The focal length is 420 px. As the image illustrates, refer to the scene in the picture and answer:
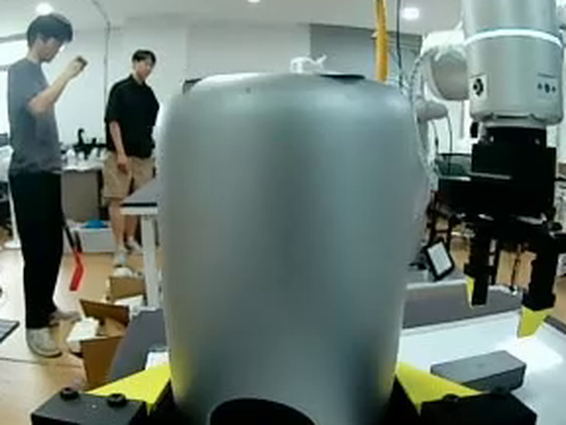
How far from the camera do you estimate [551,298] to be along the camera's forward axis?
0.310 metres

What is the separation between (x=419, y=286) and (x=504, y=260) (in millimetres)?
1774

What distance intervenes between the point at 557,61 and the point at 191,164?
0.369 m

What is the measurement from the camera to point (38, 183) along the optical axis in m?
1.670

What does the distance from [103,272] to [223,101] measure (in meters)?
3.247

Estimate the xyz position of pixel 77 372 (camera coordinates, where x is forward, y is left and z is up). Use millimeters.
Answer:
(1674, 964, -748)

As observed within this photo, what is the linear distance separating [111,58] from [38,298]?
12.595 ft

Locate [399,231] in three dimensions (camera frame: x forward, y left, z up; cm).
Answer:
(8.1, -2.3, -0.4)

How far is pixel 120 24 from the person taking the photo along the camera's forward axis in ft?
15.042

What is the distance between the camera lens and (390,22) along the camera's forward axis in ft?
15.443

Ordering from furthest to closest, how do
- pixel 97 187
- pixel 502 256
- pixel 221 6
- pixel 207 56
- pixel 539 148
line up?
1. pixel 207 56
2. pixel 221 6
3. pixel 97 187
4. pixel 502 256
5. pixel 539 148

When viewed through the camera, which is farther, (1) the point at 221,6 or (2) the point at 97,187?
(1) the point at 221,6

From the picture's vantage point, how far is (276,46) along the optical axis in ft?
16.219

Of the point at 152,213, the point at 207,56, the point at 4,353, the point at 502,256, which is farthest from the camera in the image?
the point at 207,56

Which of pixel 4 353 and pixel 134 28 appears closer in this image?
pixel 4 353

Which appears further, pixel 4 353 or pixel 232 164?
pixel 4 353

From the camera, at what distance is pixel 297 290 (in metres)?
0.074

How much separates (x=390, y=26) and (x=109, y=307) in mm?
4821

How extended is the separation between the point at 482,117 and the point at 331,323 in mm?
337

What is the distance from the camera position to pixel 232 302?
0.247 feet

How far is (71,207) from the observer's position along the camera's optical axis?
365.5 cm

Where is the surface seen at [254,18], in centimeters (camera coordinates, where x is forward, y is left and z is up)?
(483.8, 36.5, 244.3)

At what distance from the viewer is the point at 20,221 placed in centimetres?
168.5
